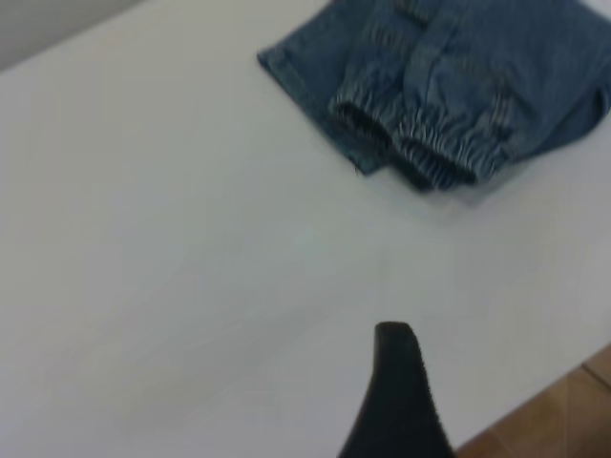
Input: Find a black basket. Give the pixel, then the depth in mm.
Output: There isn't a black basket in this view.
